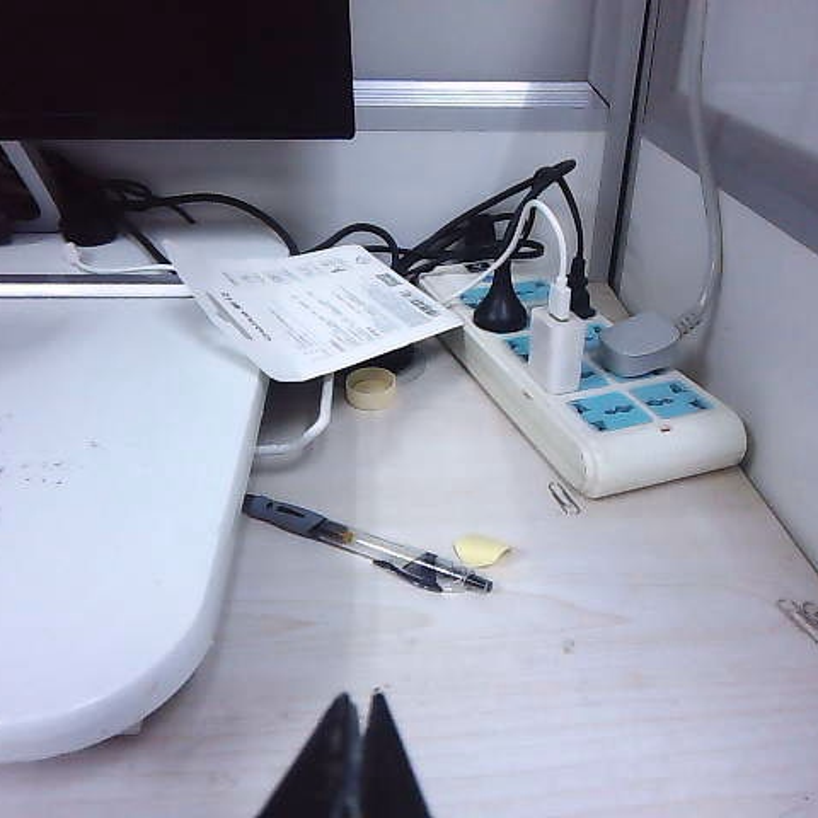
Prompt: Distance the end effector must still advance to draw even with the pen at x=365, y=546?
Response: 22.2 centimetres

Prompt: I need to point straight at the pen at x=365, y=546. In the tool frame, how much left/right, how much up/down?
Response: 2.9 centimetres left / 17.2 centimetres down

